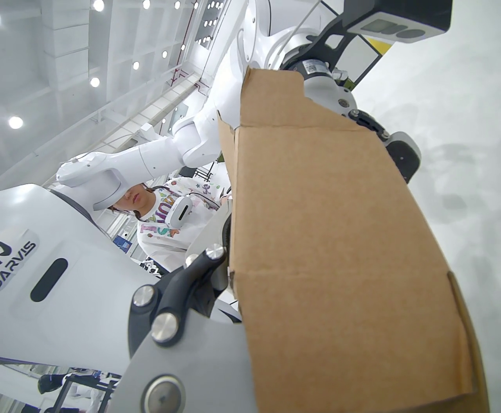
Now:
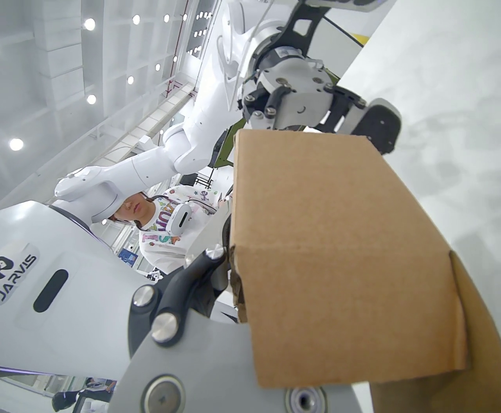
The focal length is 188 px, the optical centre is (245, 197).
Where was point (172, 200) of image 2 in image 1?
[173, 192]
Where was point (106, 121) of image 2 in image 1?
[108, 105]
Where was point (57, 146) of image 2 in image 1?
[57, 127]
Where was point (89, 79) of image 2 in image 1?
[94, 61]
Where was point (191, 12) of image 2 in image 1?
[203, 1]
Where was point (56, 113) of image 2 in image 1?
[58, 94]
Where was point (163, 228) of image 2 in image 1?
[163, 220]
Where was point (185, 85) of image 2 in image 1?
[191, 75]
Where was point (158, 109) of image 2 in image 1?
[162, 97]
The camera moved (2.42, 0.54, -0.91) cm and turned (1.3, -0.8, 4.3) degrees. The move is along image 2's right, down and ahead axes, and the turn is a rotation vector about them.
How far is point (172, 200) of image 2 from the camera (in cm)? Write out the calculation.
Match in image 1: (173, 192)
Lens distortion: small
Without the rotation = (173, 192) rotated by (-1.3, 0.8, -4.3) degrees = (176, 202)
Disparity in x = 176 - 172 = 4 px, too small to triangulate
Estimated depth ~ 90.2 cm
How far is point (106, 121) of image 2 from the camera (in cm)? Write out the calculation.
Match in image 1: (108, 105)
Lens distortion: small
Without the rotation = (108, 105) rotated by (-1.3, 0.8, -4.3) degrees = (107, 121)
Disparity in x = 107 - 106 = 1 px, too small to triangulate
Estimated depth ~ 500.8 cm
